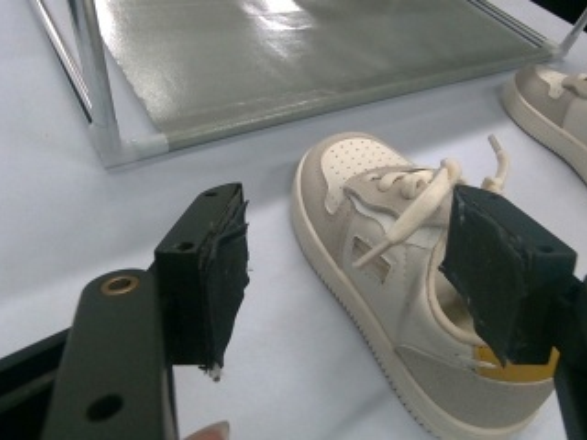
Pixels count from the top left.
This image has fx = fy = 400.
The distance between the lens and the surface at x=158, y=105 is 261 mm.
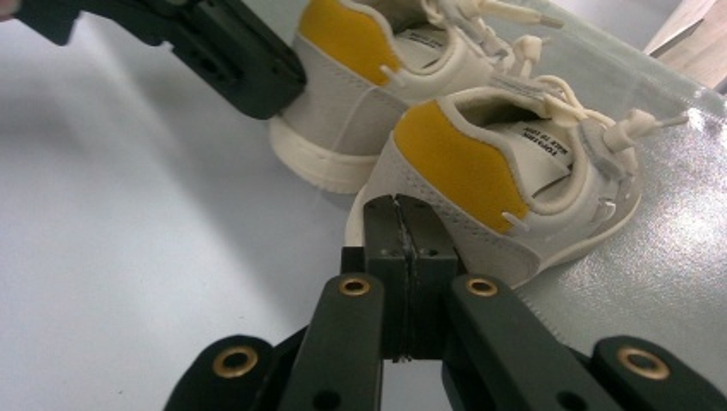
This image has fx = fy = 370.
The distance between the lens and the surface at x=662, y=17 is 1340 mm.
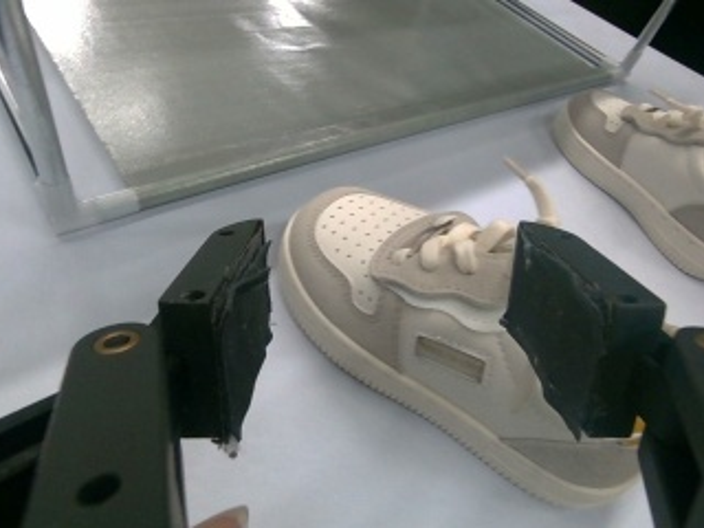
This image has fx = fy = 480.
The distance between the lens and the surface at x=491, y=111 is 351 mm.
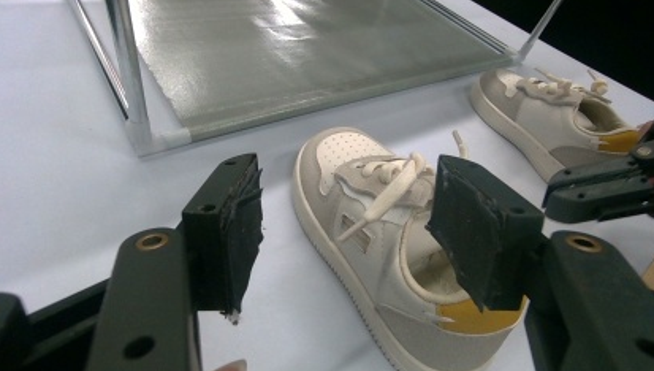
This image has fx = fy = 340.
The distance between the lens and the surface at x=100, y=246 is 180 mm.
